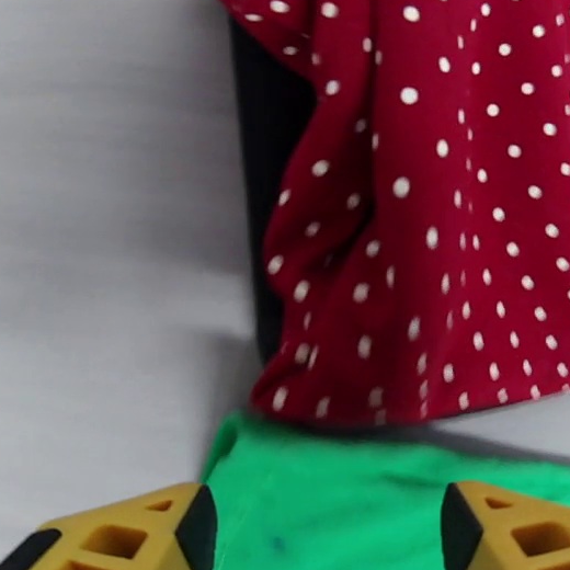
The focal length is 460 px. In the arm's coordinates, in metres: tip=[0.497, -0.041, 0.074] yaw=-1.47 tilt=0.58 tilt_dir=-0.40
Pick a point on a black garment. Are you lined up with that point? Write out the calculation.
Black garment: at (272, 130)
Spot straight below the gripper: (269, 442)
Gap right in the image ≈ -0.002 m
Gap up in the image ≈ 0.100 m
Image right, in the arm's axes = (cos(yaw), sin(yaw)) = (cos(-1.47), sin(-1.47)) = (0.101, -0.995)
Image up, in the arm's axes = (-sin(yaw), cos(yaw)) = (0.995, 0.101)
Move = gap right * image right + gap up * image up = -0.002 * (0.101, -0.995) + 0.100 * (0.995, 0.101) = (0.099, 0.012) m
Target = tip + move = (0.497, -0.041) + (0.099, 0.012) = (0.596, -0.029) m
Length of the move = sqrt(0.099^2 + 0.012^2) = 0.100 m
Lined up (within 0.02 m)? 0.100 >= 0.02, so no
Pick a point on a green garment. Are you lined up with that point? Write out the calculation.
Green garment: at (353, 492)
Spot straight below the gripper: (269, 442)
Gap right in the image ≈ 0.031 m
Gap up in the image ≈ -0.024 m
Image right, in the arm's axes = (cos(yaw), sin(yaw)) = (cos(-1.47), sin(-1.47)) = (0.101, -0.995)
Image up, in the arm's axes = (-sin(yaw), cos(yaw)) = (0.995, 0.101)
Move = gap right * image right + gap up * image up = 0.031 * (0.101, -0.995) + (-0.024) * (0.995, 0.101) = (-0.021, -0.033) m
Target = tip + move = (0.497, -0.041) + (-0.021, -0.033) = (0.476, -0.074) m
Length of the move = sqrt((-0.021)^2 + (-0.033)^2) = 0.039 m
Lined up (within 0.02 m)? 0.039 >= 0.02, so no
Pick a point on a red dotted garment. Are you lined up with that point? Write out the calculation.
Red dotted garment: at (520, 208)
Spot straight below the gripper: (269, 442)
Gap right in the image ≈ 0.064 m
Gap up in the image ≈ 0.073 m
Image right, in the arm's axes = (cos(yaw), sin(yaw)) = (cos(-1.47), sin(-1.47)) = (0.101, -0.995)
Image up, in the arm's axes = (-sin(yaw), cos(yaw)) = (0.995, 0.101)
Move = gap right * image right + gap up * image up = 0.064 * (0.101, -0.995) + 0.073 * (0.995, 0.101) = (0.079, -0.056) m
Target = tip + move = (0.497, -0.041) + (0.079, -0.056) = (0.576, -0.097) m
Length of the move = sqrt(0.079^2 + (-0.056)^2) = 0.097 m
Lined up (within 0.02 m)? 0.097 >= 0.02, so no
